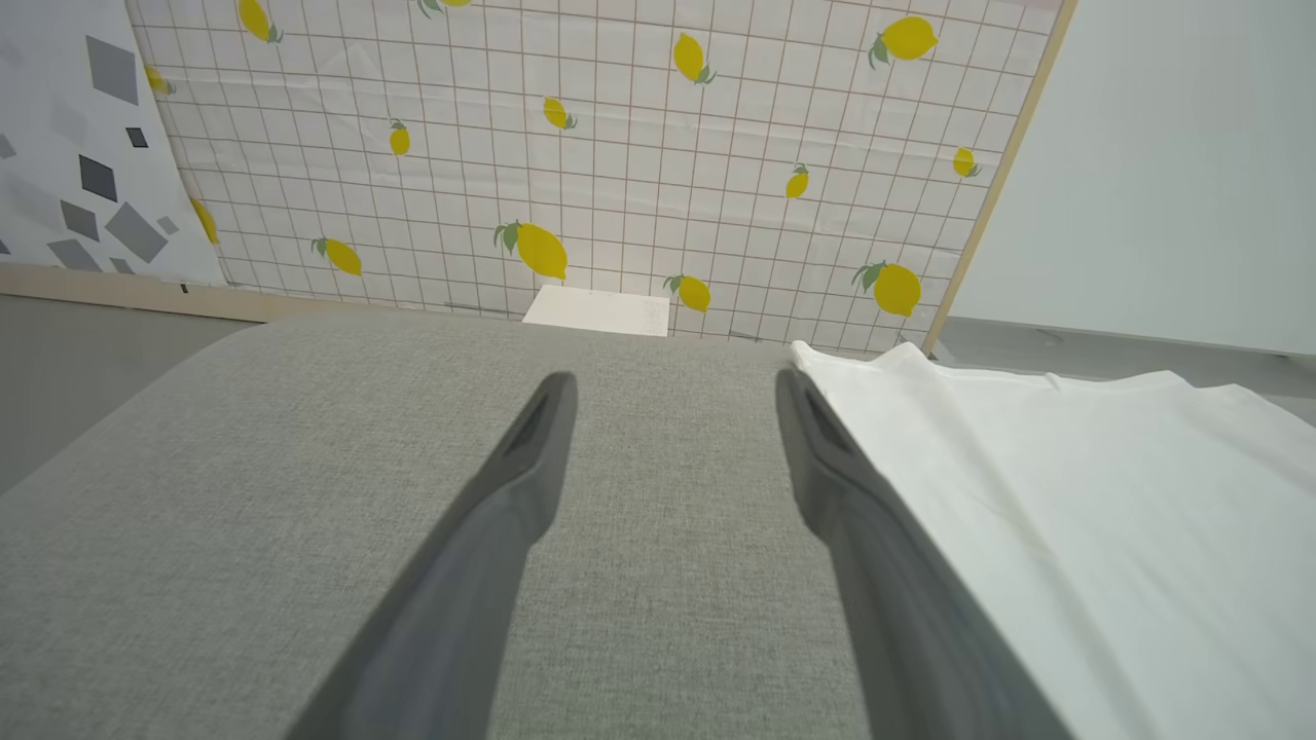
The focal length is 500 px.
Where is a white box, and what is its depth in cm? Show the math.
Location: (598, 309)
Edge pixels: (531, 303), (668, 318)
Apparent size = √((668 − 531)² + (318 − 303)²) = 138 px
True size ≈ 22.3 cm
Distance from the camera = focal length × true size / apparent size = 500 × 22.3 / 138 = 80.8 cm
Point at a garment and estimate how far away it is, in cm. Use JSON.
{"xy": [1080, 493], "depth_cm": 24.4}
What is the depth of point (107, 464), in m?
0.232
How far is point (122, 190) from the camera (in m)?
0.796
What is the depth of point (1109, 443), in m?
0.282
